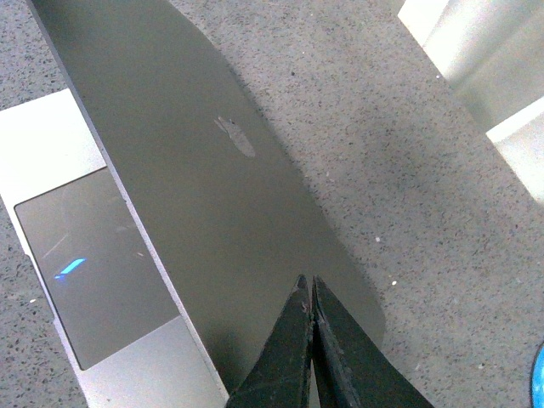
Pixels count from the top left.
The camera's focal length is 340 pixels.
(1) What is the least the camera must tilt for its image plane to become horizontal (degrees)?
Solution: 22 deg.
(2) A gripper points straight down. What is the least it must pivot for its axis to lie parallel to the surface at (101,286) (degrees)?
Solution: 90 deg.
